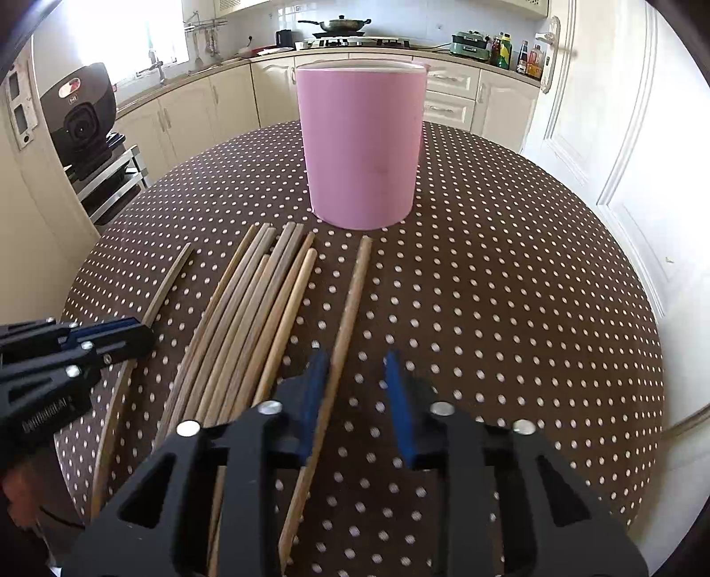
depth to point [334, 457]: 101 millimeters
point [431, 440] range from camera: 67 millimeters
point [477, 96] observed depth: 1176 millimeters
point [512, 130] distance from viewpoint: 1234 millimeters
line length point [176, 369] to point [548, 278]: 242 millimeters
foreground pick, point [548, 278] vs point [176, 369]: point [176, 369]
